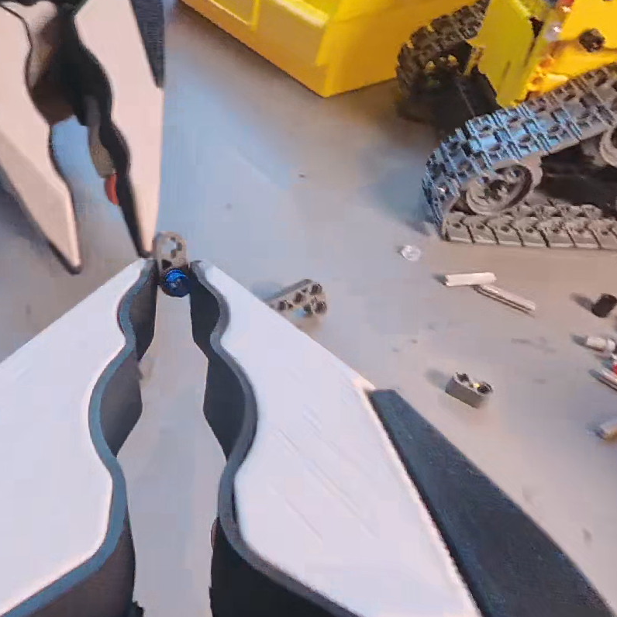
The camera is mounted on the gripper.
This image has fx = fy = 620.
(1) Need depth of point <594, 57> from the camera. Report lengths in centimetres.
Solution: It's 30.9 cm away.
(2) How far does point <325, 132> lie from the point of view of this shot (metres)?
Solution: Somewhere near 0.385 m.
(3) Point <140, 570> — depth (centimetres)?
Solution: Maybe 18.0 cm.
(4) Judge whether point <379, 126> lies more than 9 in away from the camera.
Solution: yes
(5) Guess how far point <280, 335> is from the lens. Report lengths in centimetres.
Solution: Looks like 10.9 cm.
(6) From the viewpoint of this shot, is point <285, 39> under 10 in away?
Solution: no
